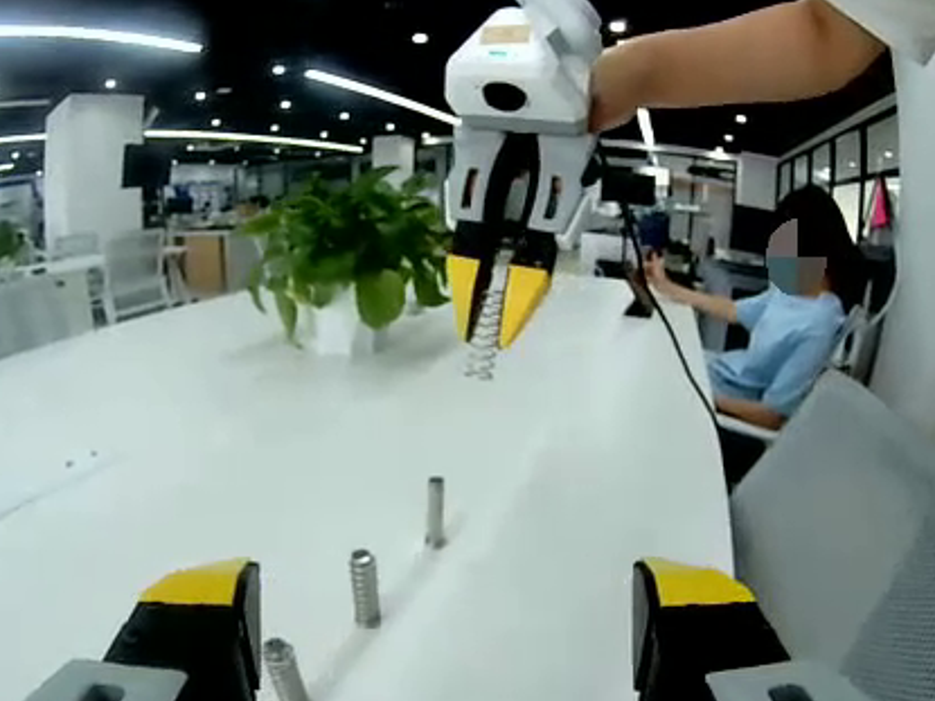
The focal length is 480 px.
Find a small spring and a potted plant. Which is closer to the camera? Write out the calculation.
Small spring: at (363, 566), depth: about 25.0 cm
Potted plant: at (343, 246), depth: about 67.2 cm
Depths: 25.0 < 67.2
Closer: small spring
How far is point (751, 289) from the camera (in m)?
2.285
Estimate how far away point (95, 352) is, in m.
0.747
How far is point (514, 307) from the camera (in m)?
0.260
